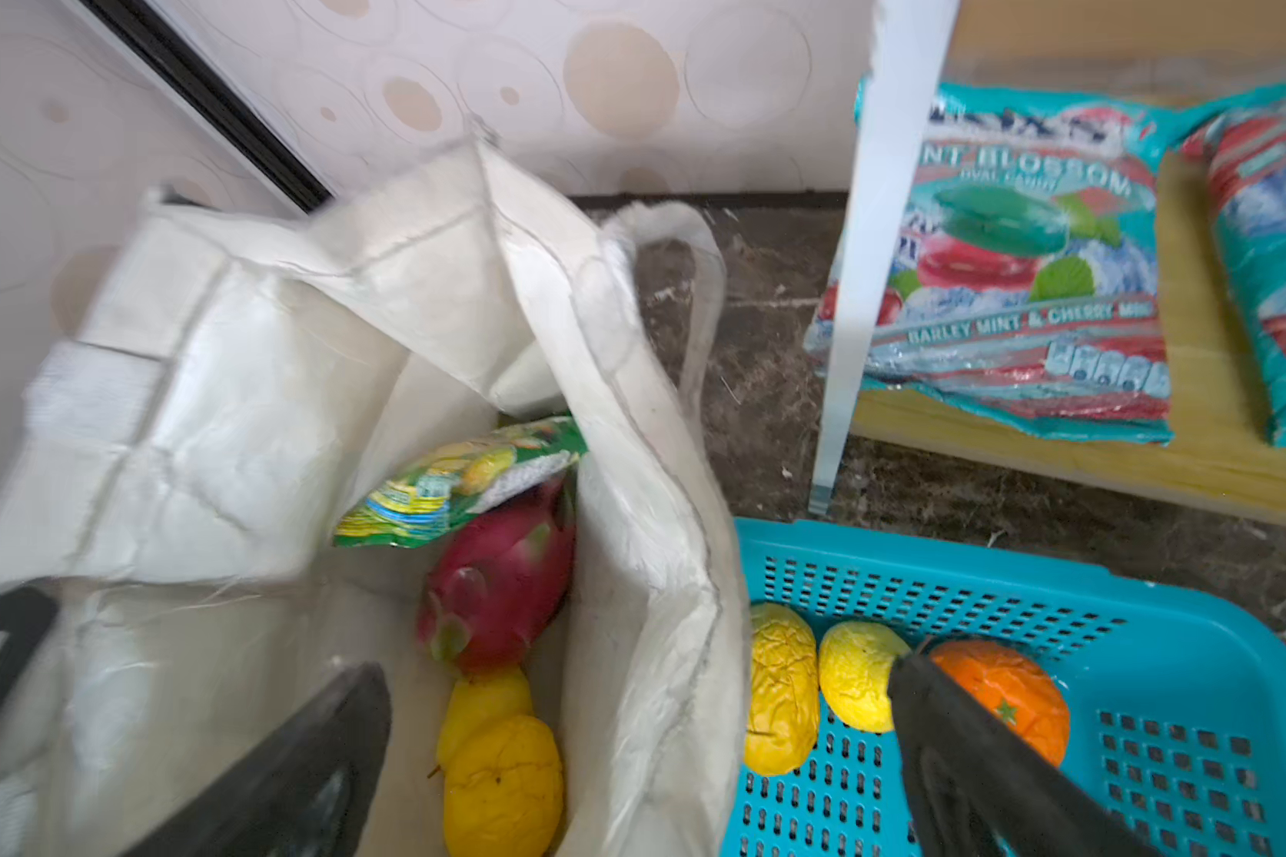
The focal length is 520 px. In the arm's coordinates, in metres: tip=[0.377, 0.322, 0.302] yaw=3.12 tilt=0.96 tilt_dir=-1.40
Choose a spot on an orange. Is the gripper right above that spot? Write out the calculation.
Orange: pixel (1001, 675)
Going straight down, the gripper lands at: (695, 679)
Offset right in the picture ≈ 0.133 m
Offset up in the picture ≈ -0.001 m
Picture right, in the arm's axes = (cos(yaw), sin(yaw)) = (cos(3.12), sin(3.12)) = (-1.000, 0.022)
Picture up, in the arm's axes = (-sin(yaw), cos(yaw)) = (-0.022, -1.000)
Move = offset right × picture right + offset up × picture up = 0.133 × (-1.000, 0.022) + (-0.001) × (-0.022, -1.000) = (-0.133, 0.004) m
Goal = tip + move = (0.377, 0.322) + (-0.133, 0.004) = (0.244, 0.326) m
Distance to move = √((-0.133)² + 0.004²) = 0.133 m
Lined up (within 0.02 m)? 0.133 ≥ 0.02, so no
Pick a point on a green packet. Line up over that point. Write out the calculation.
Green packet: pixel (473, 474)
Going straight down, the gripper lands at: (695, 679)
Offset right in the picture ≈ -0.125 m
Offset up in the picture ≈ 0.091 m
Picture right, in the arm's axes = (cos(yaw), sin(yaw)) = (cos(3.12), sin(3.12)) = (-1.000, 0.022)
Picture up, in the arm's axes = (-sin(yaw), cos(yaw)) = (-0.022, -1.000)
Move = offset right × picture right + offset up × picture up = -0.125 × (-1.000, 0.022) + 0.091 × (-0.022, -1.000) = (0.123, -0.094) m
Goal = tip + move = (0.377, 0.322) + (0.123, -0.094) = (0.500, 0.228) m
Distance to move = √(0.123² + (-0.094)²) = 0.155 m
Lined up already (within 0.02 m)? 0.155 ≥ 0.02, so no
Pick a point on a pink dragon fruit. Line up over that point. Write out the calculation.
Pink dragon fruit: pixel (499, 576)
Going straight down, the gripper lands at: (695, 679)
Offset right in the picture ≈ -0.139 m
Offset up in the picture ≈ 0.051 m
Picture right, in the arm's axes = (cos(yaw), sin(yaw)) = (cos(3.12), sin(3.12)) = (-1.000, 0.022)
Picture up, in the arm's axes = (-sin(yaw), cos(yaw)) = (-0.022, -1.000)
Move = offset right × picture right + offset up × picture up = -0.139 × (-1.000, 0.022) + 0.051 × (-0.022, -1.000) = (0.138, -0.054) m
Goal = tip + move = (0.377, 0.322) + (0.138, -0.054) = (0.515, 0.268) m
Distance to move = √(0.138² + (-0.054)²) = 0.148 m
Lined up already (within 0.02 m)? 0.148 ≥ 0.02, so no
